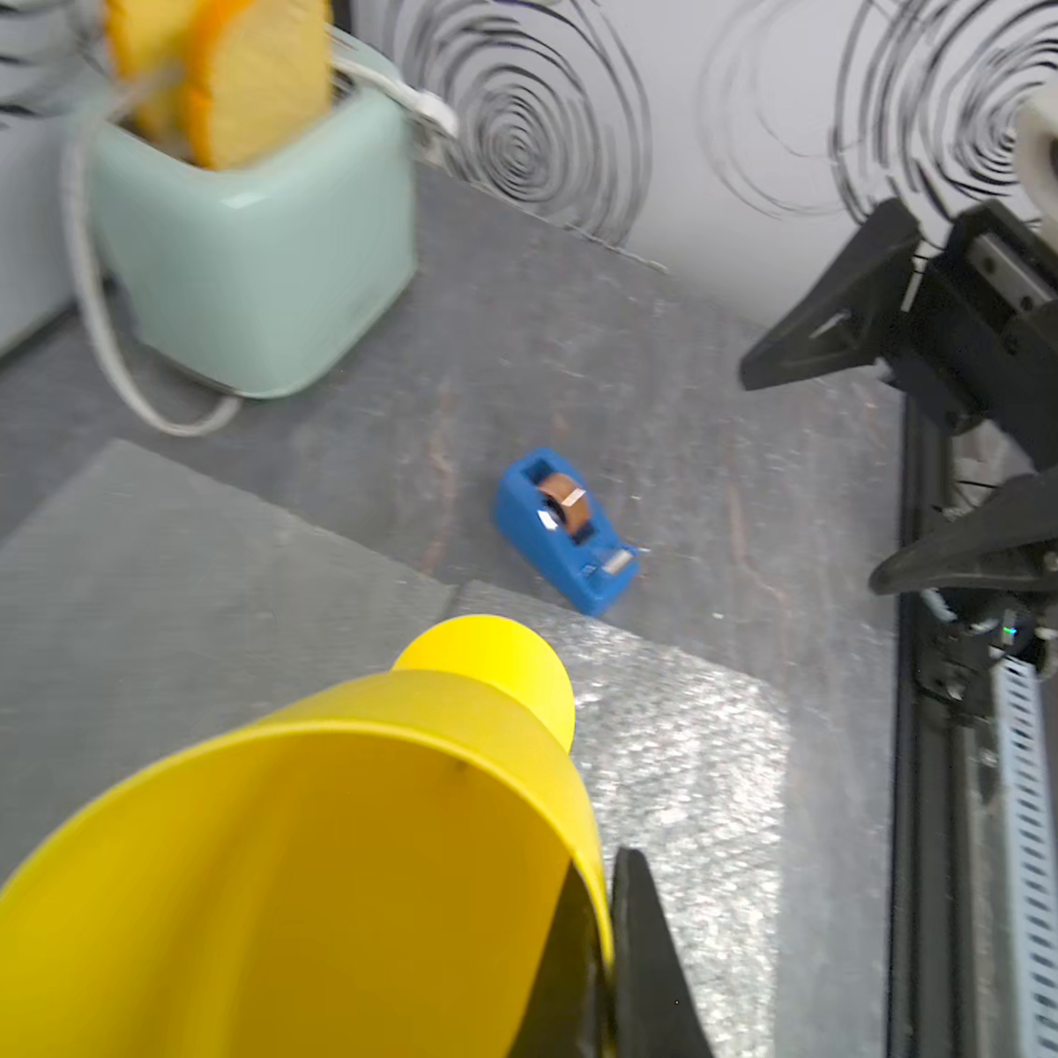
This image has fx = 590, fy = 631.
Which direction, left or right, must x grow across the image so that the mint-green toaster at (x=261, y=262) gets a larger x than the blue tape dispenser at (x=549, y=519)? left
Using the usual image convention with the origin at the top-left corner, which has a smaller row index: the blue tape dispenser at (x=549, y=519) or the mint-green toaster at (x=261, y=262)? the mint-green toaster
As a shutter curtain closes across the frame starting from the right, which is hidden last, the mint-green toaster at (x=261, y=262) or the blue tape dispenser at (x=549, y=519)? the mint-green toaster
